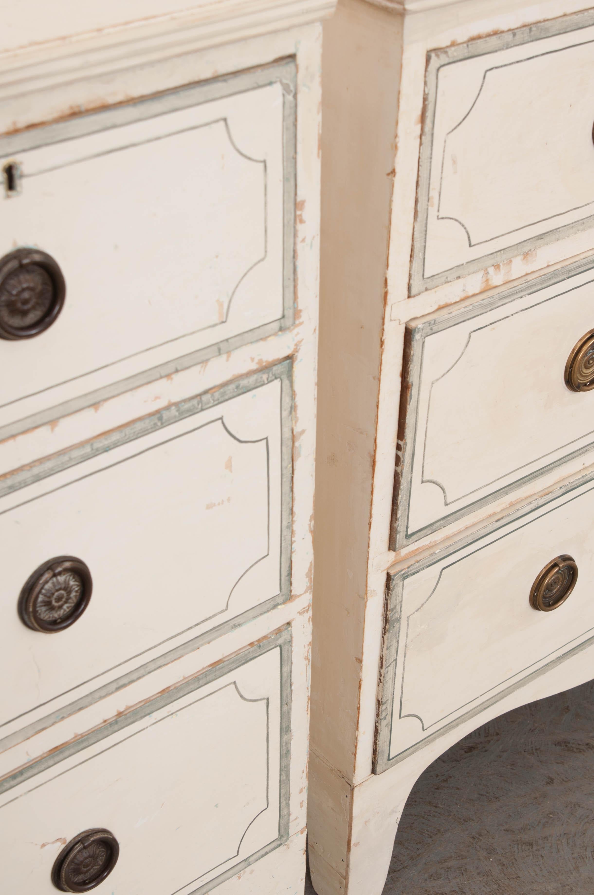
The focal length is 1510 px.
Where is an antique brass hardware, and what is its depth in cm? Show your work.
Location: (55, 594)
Edges: (27, 626), (83, 563)
Size in the image = √((83 - 27)² + (626 - 563)²) = 84 px
Actual size ≈ 5.3 cm
Distance from the camera = focal length · actual size / size in the image = 1510 · 5.3 / 84 = 95.3 cm
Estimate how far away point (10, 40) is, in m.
0.799
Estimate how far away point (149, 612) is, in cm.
101.5
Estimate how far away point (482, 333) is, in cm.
108.4
